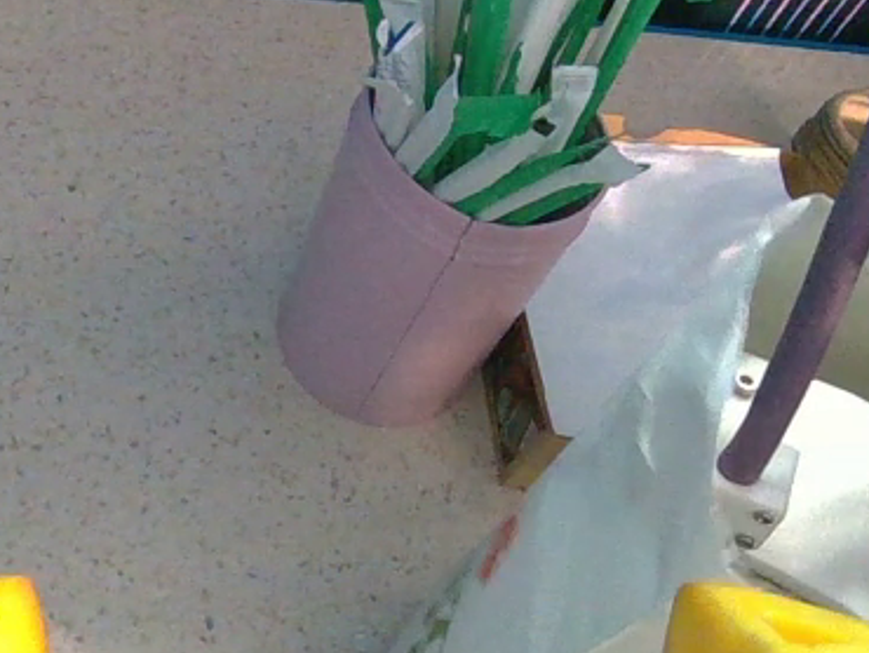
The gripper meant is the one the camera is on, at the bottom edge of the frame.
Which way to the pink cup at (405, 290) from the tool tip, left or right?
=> Right
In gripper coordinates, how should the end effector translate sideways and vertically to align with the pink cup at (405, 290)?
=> 0.019m to the right and 0.089m down
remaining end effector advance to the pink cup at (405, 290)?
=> 0.254m
